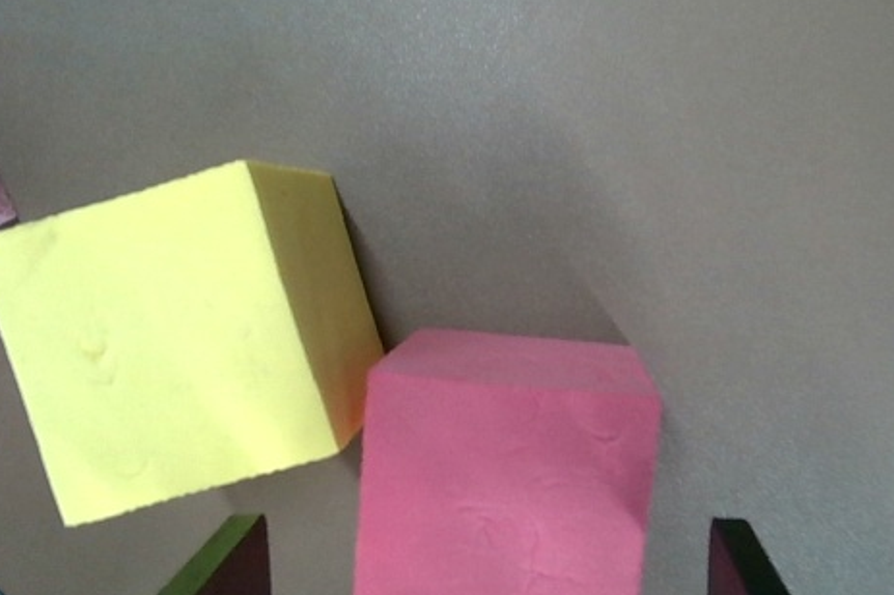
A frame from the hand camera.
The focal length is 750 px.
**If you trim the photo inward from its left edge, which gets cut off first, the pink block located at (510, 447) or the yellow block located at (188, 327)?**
the yellow block

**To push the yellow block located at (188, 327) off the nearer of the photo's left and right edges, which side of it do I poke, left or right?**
right

